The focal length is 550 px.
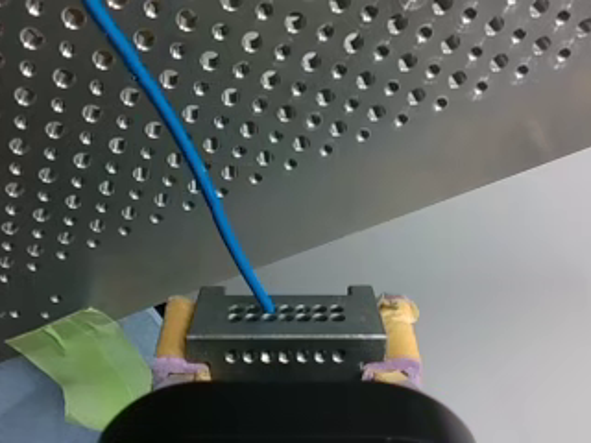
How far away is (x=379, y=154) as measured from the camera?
0.968ft

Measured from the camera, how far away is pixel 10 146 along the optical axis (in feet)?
0.85

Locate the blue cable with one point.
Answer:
(198,167)

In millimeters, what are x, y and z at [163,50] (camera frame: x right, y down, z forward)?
(-56, -73, 238)

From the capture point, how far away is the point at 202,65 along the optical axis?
24.5cm

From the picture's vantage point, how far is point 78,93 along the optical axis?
0.24 metres

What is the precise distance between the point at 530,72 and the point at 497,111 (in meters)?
0.02

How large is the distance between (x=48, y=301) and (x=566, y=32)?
1.038 feet

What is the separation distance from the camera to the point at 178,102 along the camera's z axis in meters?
0.26

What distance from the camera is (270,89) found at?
10.16 inches

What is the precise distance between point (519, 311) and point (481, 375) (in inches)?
3.77

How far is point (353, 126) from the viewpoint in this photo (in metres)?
0.28

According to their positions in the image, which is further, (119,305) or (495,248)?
(495,248)

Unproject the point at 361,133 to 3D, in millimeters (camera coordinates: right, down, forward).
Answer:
(34, -45, 289)

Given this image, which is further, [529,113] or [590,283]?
[590,283]

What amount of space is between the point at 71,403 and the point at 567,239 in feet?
2.01

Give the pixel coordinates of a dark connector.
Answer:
(285, 336)

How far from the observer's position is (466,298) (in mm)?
737

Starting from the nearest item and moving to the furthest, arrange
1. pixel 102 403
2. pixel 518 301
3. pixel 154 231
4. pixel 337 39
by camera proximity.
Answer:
1. pixel 337 39
2. pixel 154 231
3. pixel 102 403
4. pixel 518 301
